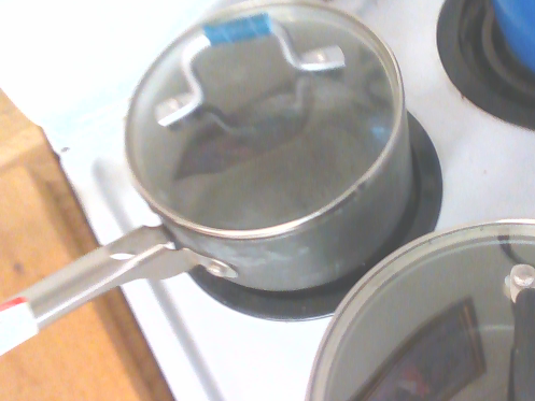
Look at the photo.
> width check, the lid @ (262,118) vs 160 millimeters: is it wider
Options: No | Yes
No
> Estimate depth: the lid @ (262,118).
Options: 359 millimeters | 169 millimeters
359 millimeters
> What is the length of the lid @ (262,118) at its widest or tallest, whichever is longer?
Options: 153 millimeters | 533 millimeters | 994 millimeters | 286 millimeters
153 millimeters
